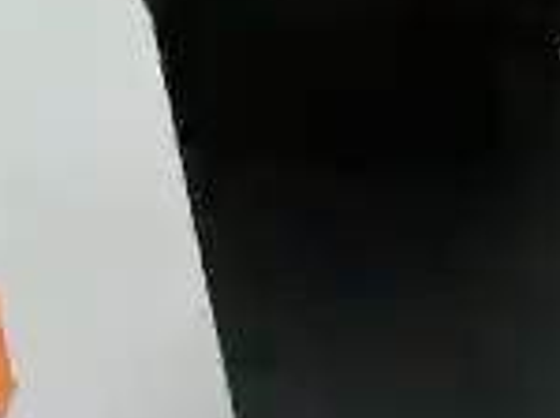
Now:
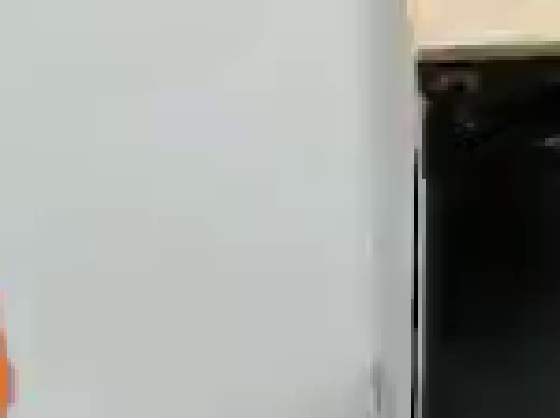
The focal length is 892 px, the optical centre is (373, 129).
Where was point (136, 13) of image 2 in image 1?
out of view
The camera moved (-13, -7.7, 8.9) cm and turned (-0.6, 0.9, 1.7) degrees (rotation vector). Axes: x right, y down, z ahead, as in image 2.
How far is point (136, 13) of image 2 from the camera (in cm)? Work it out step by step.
In image 1: out of view, so can't triangulate
Depth ≈ 177.1 cm
